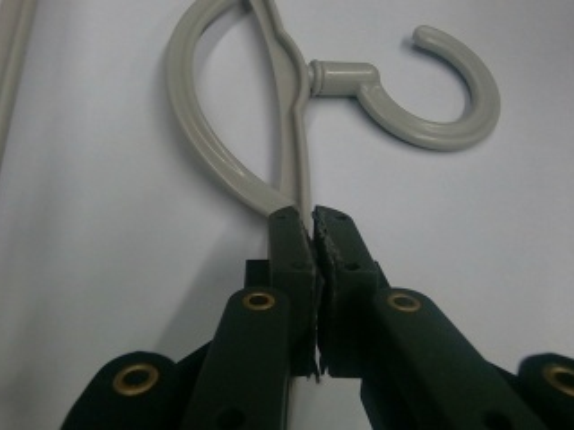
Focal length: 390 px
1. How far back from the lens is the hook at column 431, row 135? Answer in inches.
The camera is 6 in from the hook at column 431, row 135.
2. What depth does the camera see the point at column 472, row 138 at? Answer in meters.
Maybe 0.16 m.
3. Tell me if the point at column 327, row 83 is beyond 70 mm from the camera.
Yes
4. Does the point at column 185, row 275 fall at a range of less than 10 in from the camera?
Yes
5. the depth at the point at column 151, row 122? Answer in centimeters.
Around 15 cm.
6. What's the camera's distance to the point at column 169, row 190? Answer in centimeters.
Its depth is about 14 cm.
